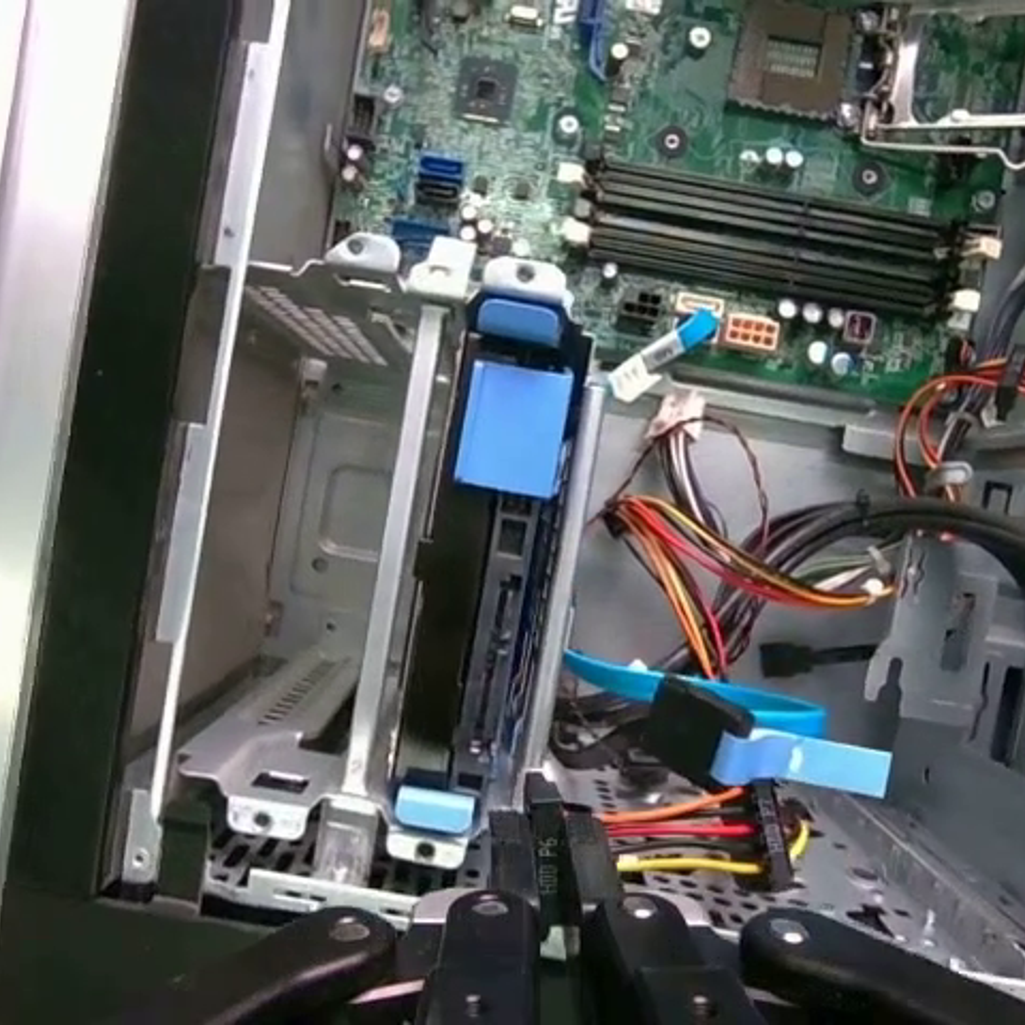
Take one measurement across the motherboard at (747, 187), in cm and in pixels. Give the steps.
Real span: about 24.2 cm
Edge pixels: (345, 137), (995, 219)
Apparent span = sqrt((995 - 345)^2 + (219 - 137)^2) = 655 px
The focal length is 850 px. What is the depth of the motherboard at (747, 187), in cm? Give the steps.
Distance from the camera = focal length * real span / apparent span = 850 * 24.2 / 655 = 31.4 cm
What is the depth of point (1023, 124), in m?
0.289
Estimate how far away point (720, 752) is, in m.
0.132
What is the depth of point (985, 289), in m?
0.317
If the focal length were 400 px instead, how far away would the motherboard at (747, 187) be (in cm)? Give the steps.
Distance from the camera = focal length * real span / apparent span = 400 * 24.2 / 655 = 14.8 cm
